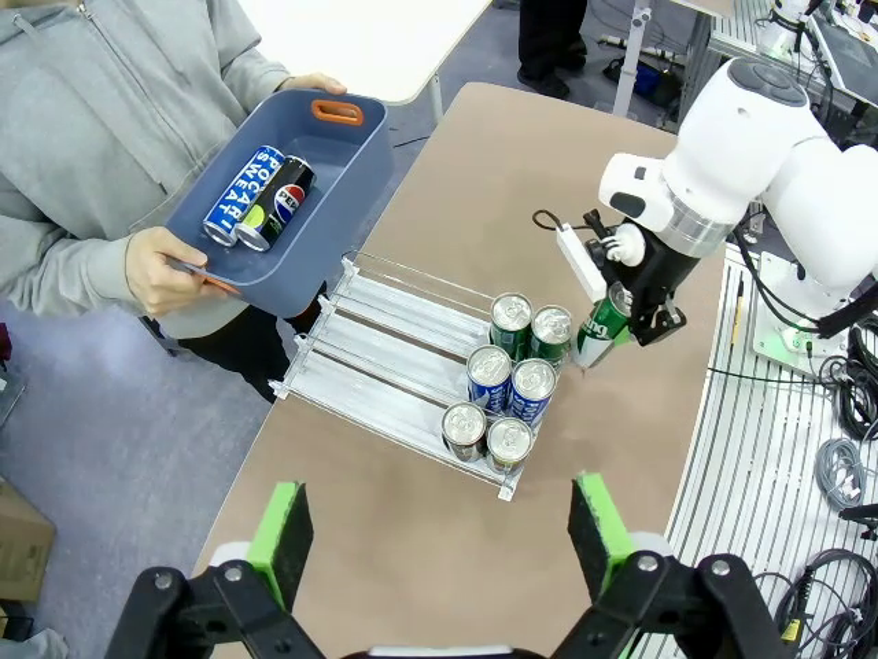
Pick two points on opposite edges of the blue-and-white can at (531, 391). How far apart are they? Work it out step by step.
Physical size ~ 4.5 cm
Edge pixels: (512, 383), (549, 399)
Size in pixels = sqrt((549 - 512)**2 + (399 - 383)**2) = 40 px
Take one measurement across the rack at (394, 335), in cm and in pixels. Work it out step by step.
Physical size ~ 26.0 cm
Edge pixels: (392, 440), (461, 287)
Size in pixels = sqrt((461 - 392)**2 + (440 - 287)**2) = 168 px
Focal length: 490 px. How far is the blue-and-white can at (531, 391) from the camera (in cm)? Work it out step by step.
Distance from the camera = focal length * physical size / size in pixels = 490 * 4.5 / 40 = 55.1 cm
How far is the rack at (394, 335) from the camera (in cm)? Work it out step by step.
Distance from the camera = focal length * physical size / size in pixels = 490 * 26.0 / 168 = 75.8 cm
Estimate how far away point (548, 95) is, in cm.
223.4
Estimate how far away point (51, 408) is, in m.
1.71
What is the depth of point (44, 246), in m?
0.47
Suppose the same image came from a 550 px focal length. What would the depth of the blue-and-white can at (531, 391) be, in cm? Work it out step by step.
Distance from the camera = focal length * physical size / size in pixels = 550 * 4.5 / 40 = 61.9 cm
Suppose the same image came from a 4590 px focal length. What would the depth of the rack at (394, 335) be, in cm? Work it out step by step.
Distance from the camera = focal length * physical size / size in pixels = 4590 * 26.0 / 168 = 710.4 cm
